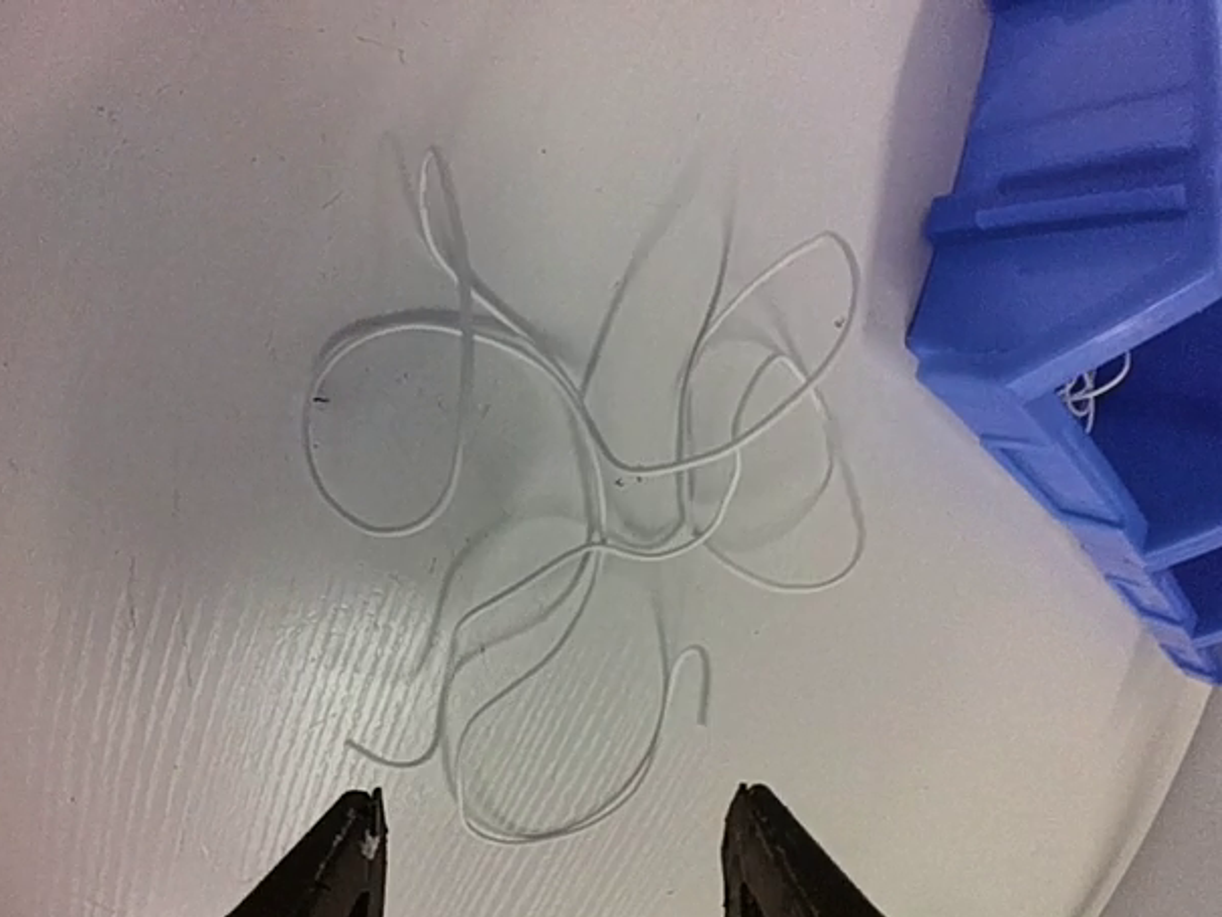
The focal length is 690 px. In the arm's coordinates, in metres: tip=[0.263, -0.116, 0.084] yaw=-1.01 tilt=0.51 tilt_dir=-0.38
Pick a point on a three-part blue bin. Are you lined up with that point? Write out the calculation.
Three-part blue bin: pixel (1075, 233)
Where the gripper would land: (421, 640)
Offset right in the picture: about 0.166 m
Offset up in the picture: about 0.112 m
Picture right, in the arm's axes = (cos(yaw), sin(yaw)) = (cos(-1.01), sin(-1.01)) = (0.532, -0.847)
Picture up, in the arm's axes = (-sin(yaw), cos(yaw)) = (0.847, 0.532)
Move = offset right * picture right + offset up * picture up = 0.166 * (0.532, -0.847) + 0.112 * (0.847, 0.532) = (0.183, -0.081) m
Goal = tip + move = (0.263, -0.116) + (0.183, -0.081) = (0.446, -0.197) m
Length of the move = sqrt(0.183^2 + (-0.081)^2) = 0.200 m
Lined up (within 0.02 m)? 0.200 >= 0.02, so no
